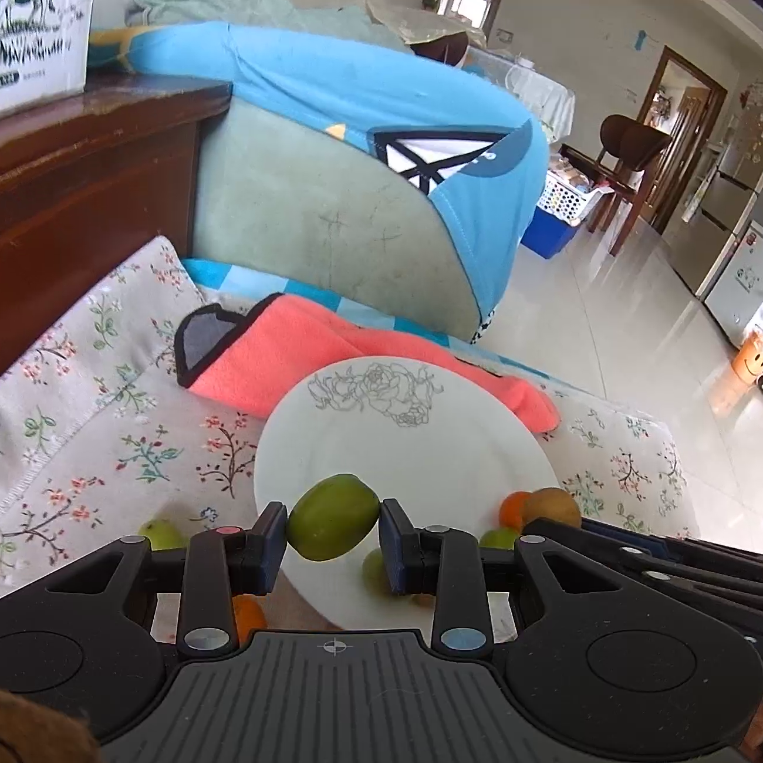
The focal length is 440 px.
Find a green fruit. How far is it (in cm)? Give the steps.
Pixel: (337, 512)
Endpoints: (297, 552), (364, 485)
Apparent size = sqrt((364 - 297)**2 + (552 - 485)**2) = 95 px
Physical size ~ 3.1 cm
Depth = focal length * physical size / apparent size = 440 * 3.1 / 95 = 14.4 cm
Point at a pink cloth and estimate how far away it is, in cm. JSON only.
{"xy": [294, 337], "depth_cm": 30.3}
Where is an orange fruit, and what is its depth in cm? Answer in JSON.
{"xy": [510, 512], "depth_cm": 24.5}
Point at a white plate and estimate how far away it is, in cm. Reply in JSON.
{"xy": [415, 430], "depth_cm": 29.4}
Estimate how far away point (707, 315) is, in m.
2.107
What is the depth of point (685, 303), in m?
2.060
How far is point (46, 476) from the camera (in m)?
0.220
